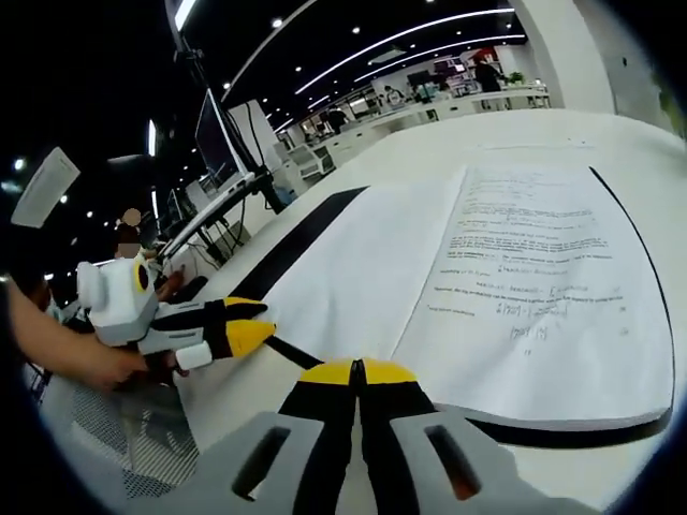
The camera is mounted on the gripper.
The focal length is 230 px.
Relative to the camera, the spot at (309, 383) sits at a depth of 8.1 centimetres.
The 3D distance between the spot at (394, 255) and the spot at (219, 155) comes to 53.4 centimetres.
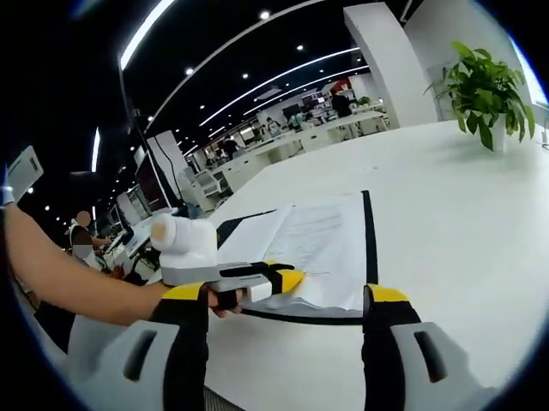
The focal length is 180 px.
Relative to the camera, the spot at (261, 305) sits at a depth of 22.8 centimetres.
The 3D distance between the spot at (330, 312) and the spot at (261, 305) comes to 9.9 centimetres.
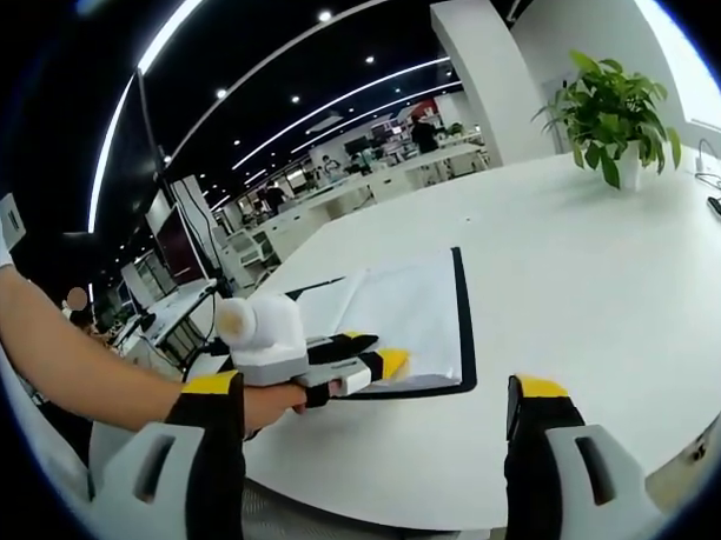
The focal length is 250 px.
Relative to the camera, the spot at (245, 290) sits at a depth of 343.9 centimetres.
The 3D distance between the spot at (442, 327) and the spot at (312, 160) comes to 607.8 centimetres.
